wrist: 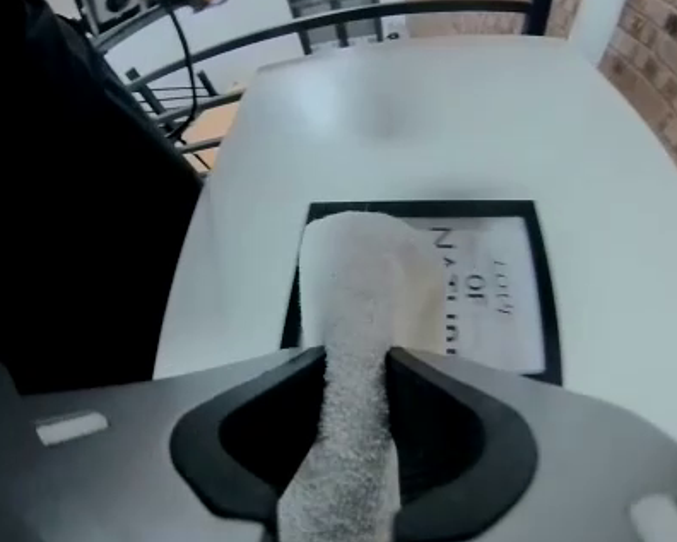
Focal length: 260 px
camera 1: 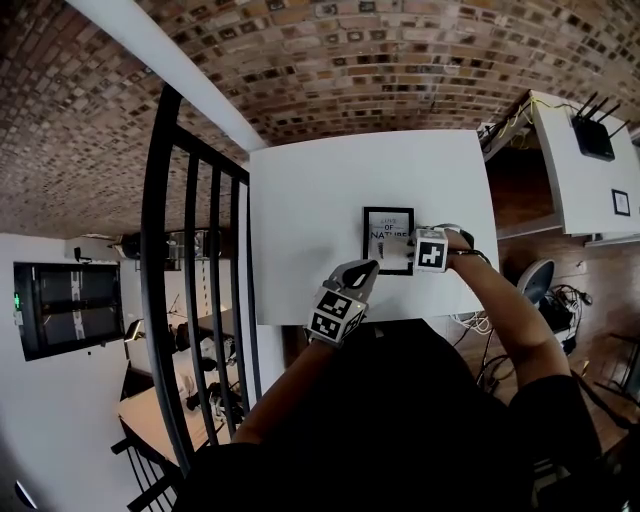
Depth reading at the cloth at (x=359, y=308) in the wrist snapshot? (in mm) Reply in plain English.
The photo places the cloth at (x=359, y=308) in the wrist snapshot at a depth of 115 mm.
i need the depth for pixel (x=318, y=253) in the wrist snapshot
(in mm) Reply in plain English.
Along the camera's viewing axis, pixel (x=318, y=253) in the wrist snapshot is 132 mm out.
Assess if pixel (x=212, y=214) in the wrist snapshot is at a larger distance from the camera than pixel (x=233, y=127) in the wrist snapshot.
No.
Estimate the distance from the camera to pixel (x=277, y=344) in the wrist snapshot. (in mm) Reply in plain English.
Measured from the camera, pixel (x=277, y=344) in the wrist snapshot is 200 mm away.
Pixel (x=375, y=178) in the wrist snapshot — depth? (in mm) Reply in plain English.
Looking through the camera, pixel (x=375, y=178) in the wrist snapshot is about 235 mm away.
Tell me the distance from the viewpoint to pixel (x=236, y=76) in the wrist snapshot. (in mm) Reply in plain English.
The range from the camera to pixel (x=236, y=76) in the wrist snapshot is 4135 mm.
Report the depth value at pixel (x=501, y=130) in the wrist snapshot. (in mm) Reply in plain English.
The estimated depth of pixel (x=501, y=130) in the wrist snapshot from the camera is 219 mm.
